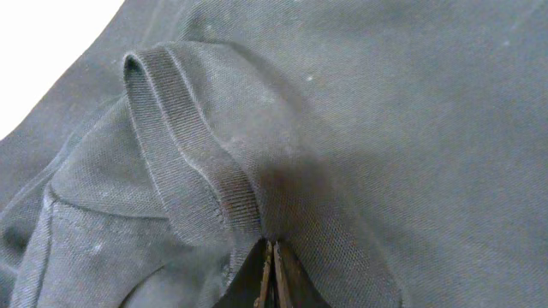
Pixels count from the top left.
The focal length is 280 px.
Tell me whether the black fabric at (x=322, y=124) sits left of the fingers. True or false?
false
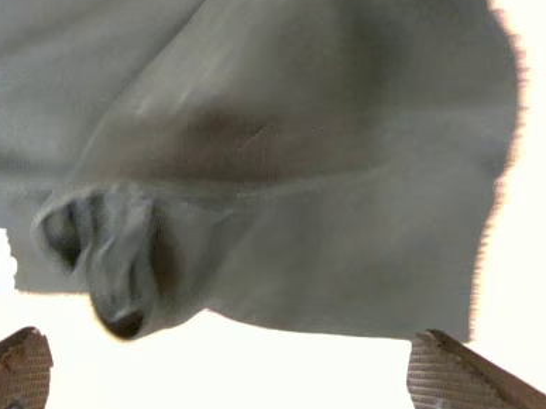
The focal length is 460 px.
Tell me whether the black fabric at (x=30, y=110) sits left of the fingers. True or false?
true
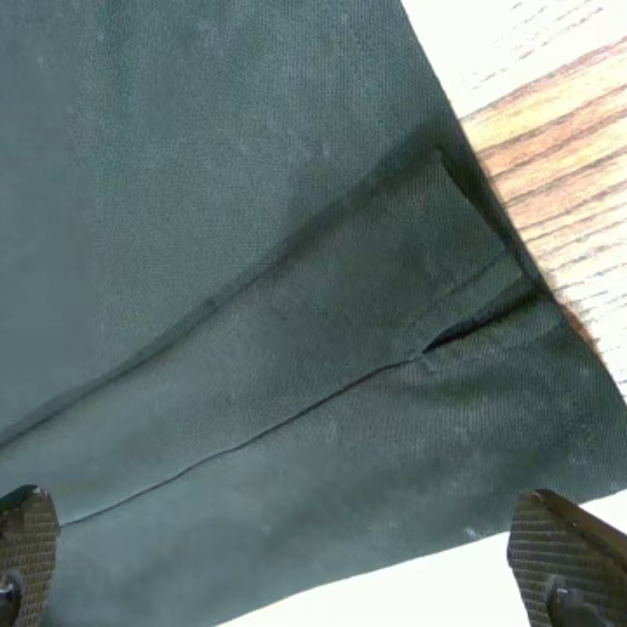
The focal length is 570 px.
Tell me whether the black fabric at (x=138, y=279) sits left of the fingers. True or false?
true
